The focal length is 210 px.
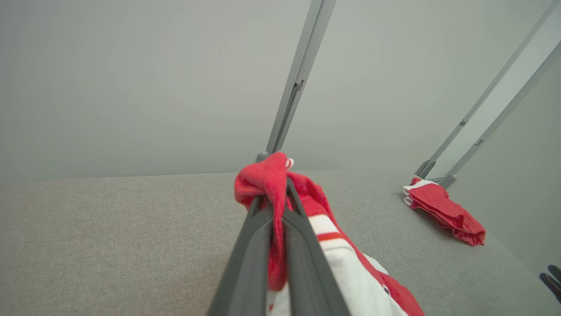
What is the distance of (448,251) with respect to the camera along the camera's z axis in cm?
42.5

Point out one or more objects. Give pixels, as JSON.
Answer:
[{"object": "garment", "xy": [350, 263]}]

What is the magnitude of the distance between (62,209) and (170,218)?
5.41 inches

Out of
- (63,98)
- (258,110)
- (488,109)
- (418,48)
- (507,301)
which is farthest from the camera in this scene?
(488,109)

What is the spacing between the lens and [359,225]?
40.3cm

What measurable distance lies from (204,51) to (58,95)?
0.331 m

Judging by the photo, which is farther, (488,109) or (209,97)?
(488,109)

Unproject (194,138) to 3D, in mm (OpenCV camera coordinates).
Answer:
(-251, -85, 630)

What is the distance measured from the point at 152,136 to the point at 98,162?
0.514ft

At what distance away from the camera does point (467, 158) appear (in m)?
1.090

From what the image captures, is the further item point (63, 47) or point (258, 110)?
point (258, 110)

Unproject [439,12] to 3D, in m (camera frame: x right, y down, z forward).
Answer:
(0.526, -0.511, 0.675)

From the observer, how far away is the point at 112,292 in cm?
21.3

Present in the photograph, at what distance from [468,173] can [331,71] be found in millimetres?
959

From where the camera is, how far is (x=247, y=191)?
9.9cm

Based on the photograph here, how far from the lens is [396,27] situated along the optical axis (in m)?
0.660

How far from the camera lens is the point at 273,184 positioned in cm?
8.6

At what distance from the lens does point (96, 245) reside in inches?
9.63
